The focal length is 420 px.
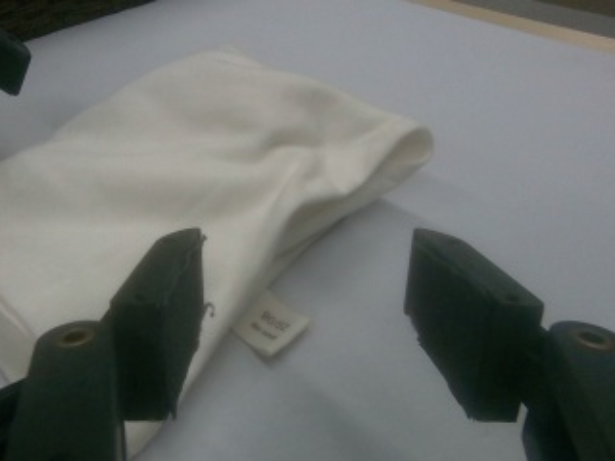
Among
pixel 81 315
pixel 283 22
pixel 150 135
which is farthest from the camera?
pixel 283 22

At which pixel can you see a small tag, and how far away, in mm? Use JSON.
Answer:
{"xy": [273, 323], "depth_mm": 161}

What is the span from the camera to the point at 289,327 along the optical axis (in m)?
0.161

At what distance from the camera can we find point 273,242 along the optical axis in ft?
0.504

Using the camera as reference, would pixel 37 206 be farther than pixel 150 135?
No

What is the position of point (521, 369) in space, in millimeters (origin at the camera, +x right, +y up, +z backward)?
(36, -24, -75)

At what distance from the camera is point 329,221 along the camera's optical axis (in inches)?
7.01

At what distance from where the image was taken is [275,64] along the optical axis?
1.033 ft

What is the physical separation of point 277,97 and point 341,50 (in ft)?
0.597

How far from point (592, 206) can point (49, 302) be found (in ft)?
0.794

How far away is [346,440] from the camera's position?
0.441 feet

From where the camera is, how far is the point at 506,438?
0.454ft

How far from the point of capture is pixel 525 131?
26.6cm

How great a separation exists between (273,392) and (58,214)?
0.106m

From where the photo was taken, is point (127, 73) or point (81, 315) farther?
point (127, 73)

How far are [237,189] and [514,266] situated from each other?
0.123m

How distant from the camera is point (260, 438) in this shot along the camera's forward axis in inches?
5.22

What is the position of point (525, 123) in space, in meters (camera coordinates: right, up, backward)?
(0.134, 0.066, -0.271)
